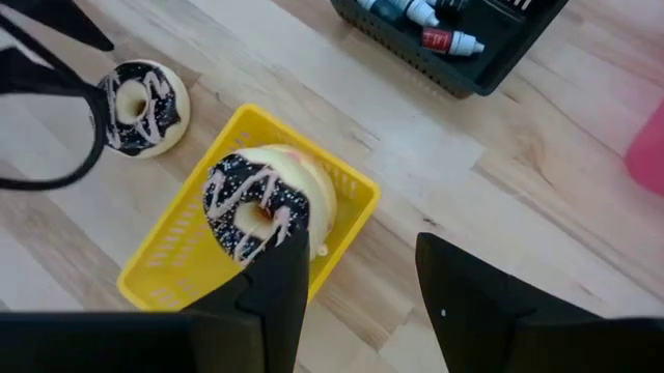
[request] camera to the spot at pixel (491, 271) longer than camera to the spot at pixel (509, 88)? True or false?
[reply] False
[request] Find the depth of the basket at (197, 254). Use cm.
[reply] 27.0 cm
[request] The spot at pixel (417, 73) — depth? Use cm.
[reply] 27.8 cm
